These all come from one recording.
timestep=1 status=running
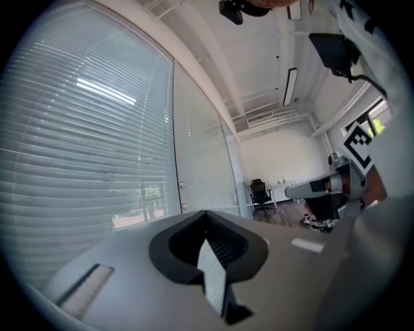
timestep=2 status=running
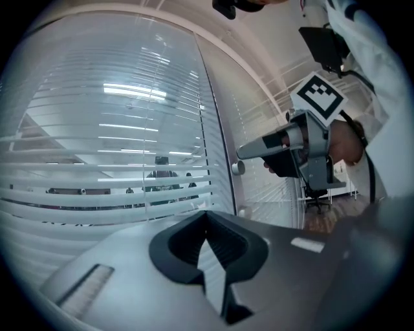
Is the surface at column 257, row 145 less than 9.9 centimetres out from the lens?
Nope.
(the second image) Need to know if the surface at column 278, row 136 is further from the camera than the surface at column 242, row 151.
Nope.
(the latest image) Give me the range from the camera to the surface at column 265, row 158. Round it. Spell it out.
Sixteen centimetres.
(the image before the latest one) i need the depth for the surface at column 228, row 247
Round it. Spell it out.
Six centimetres.
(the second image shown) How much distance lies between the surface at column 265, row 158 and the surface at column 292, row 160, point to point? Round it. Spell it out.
Five centimetres.
